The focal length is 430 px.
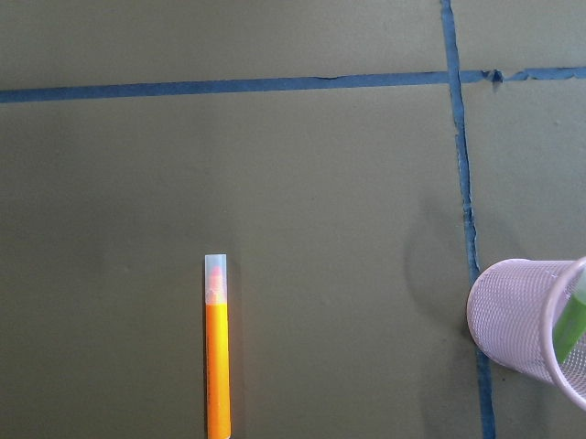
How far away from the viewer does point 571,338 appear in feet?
0.858

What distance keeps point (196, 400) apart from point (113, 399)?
59 millimetres

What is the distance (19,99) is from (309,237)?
0.244 meters

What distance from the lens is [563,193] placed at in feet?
1.098

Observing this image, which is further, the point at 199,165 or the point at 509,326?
the point at 199,165

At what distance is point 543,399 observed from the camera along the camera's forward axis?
0.317 meters

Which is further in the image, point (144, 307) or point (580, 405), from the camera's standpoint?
point (144, 307)

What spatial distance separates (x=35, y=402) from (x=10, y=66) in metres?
0.251

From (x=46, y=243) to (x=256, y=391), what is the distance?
0.618 ft

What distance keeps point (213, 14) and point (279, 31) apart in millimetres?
54

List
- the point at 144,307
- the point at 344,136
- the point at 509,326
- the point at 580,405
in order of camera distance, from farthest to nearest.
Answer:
the point at 344,136 → the point at 144,307 → the point at 509,326 → the point at 580,405

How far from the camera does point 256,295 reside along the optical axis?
31.6cm

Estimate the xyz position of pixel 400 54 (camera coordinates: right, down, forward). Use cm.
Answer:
(8.6, -13.4, 34.0)

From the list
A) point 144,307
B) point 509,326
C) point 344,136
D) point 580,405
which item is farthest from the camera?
point 344,136

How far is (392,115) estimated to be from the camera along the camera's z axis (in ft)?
1.098

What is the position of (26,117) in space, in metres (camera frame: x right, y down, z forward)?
(-0.202, -0.079, 0.320)

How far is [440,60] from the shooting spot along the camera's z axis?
341mm

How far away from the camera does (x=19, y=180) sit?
315 millimetres

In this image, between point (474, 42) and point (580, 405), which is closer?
point (580, 405)

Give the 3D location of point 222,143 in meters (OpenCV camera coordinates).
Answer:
(-0.054, -0.060, 0.326)

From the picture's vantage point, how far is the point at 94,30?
33.0 cm

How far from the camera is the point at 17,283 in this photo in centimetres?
30.8

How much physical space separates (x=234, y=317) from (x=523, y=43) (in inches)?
12.52
